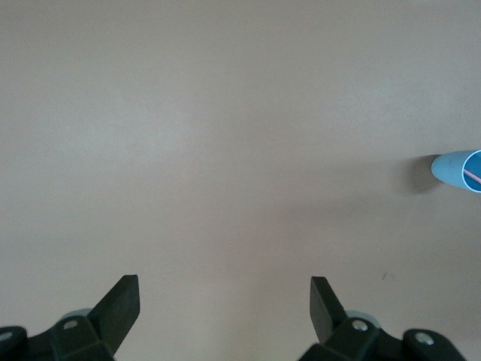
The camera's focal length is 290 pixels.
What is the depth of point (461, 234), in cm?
63.2
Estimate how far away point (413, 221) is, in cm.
62.8
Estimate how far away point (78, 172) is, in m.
0.610
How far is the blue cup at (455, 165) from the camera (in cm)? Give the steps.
Physical size: about 6.8 cm
Endpoints: (455, 151), (455, 186)
Size in pixels = 186 - 151 = 35 px
Distance = focal length * physical size / size in pixels = 290 * 6.8 / 35 = 56.3 cm
